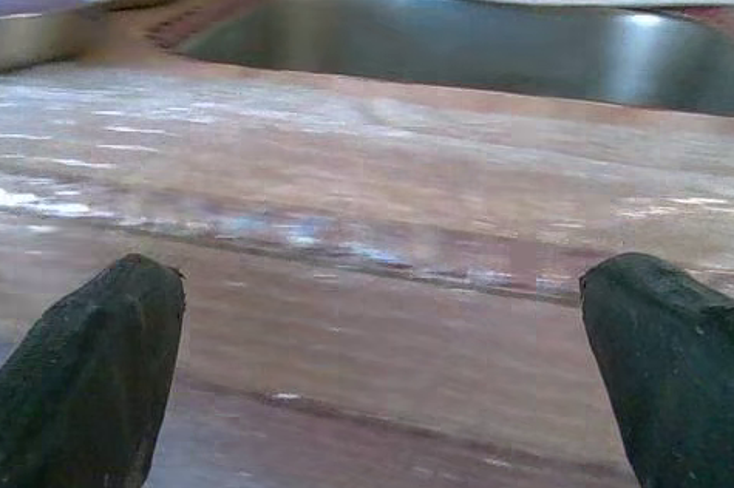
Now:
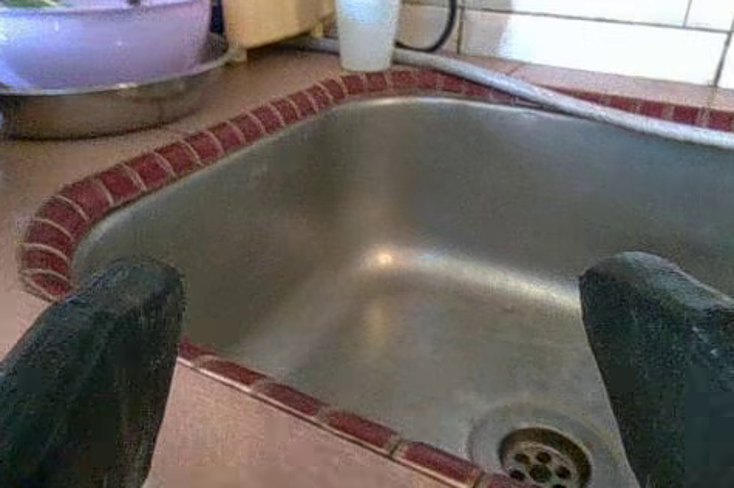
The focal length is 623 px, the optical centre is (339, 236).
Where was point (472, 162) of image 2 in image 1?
[364, 35]
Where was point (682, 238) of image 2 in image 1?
[504, 70]
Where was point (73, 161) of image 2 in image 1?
[124, 21]
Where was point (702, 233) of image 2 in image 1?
[515, 65]
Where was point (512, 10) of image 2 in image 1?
out of view
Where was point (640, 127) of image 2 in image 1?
out of view
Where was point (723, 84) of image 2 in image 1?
out of view
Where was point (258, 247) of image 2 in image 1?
hidden
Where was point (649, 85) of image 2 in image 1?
out of view
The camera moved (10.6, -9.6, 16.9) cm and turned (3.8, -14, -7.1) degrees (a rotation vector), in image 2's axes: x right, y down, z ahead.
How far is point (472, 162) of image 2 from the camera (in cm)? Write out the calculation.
In image 1: (364, 35)
Lens distortion: small
With the camera's turn undone = (364, 35) rotated by (-3.8, 14, 7.1) degrees = (542, 86)
Disparity in y = 86 - 162 = -76 px
Pixels from centre = 86 - 236 = -150 px
Depth = (focal length * move down - pixels from centre * move ahead) / disparity = (623 * (-9.6) - (-150) * 16.9) / (-76) = (-5980.8 - (-2535)) / (-76) = -3445.8 / (-76) = 45.3 cm
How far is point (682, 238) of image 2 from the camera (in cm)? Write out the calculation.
In image 1: (504, 70)
Lens distortion: small
With the camera's turn undone = (504, 70) rotated by (-3.8, 14, 7.1) degrees = (697, 132)
Disparity in y = 132 - 238 = -106 px
Pixels from centre = 132 - 236 = -104 px
Depth = (focal length * move down - pixels from centre * move ahead) / disparity = (623 * (-9.6) - (-104) * 16.9) / (-106) = (-5980.8 - (-1757.6)) / (-106) = -4223.2 / (-106) = 39.8 cm
